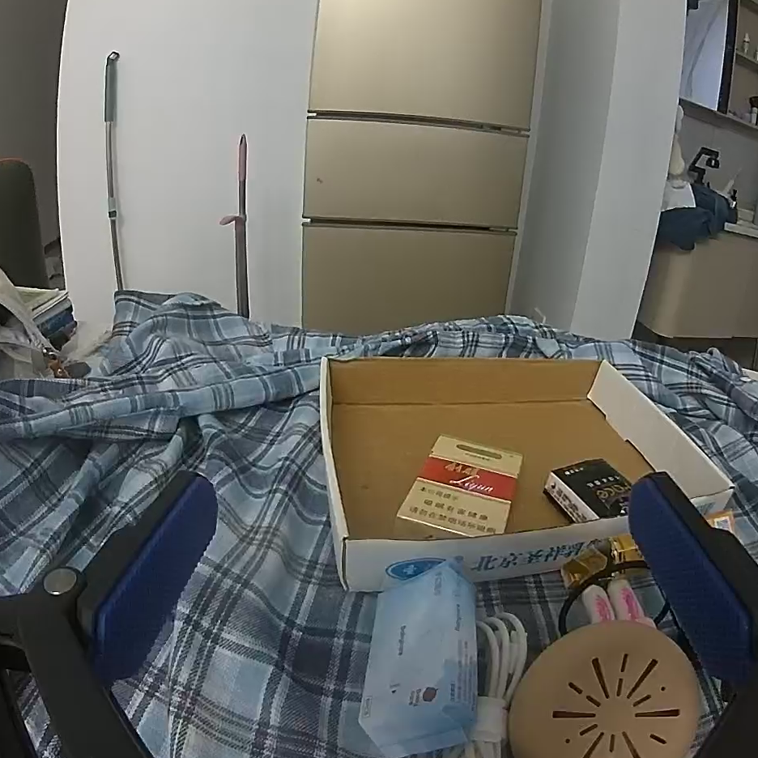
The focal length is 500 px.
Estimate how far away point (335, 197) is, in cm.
109.7
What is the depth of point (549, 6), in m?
1.452
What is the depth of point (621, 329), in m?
1.488
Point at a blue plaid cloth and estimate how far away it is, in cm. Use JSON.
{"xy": [19, 474], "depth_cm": 21.5}
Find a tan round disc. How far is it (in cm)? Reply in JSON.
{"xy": [605, 708], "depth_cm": 14.0}
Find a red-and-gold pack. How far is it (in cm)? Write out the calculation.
Location: (462, 484)
Endpoints: (417, 476), (512, 500)
Size in pixels = √((512 − 417)² + (500 − 476)²) = 98 px
Actual size ≈ 5.5 cm
Depth = focal length × actual size / size in pixels = 500 × 5.5 / 98 = 28.1 cm
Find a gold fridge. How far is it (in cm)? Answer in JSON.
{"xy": [424, 93], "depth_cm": 103.4}
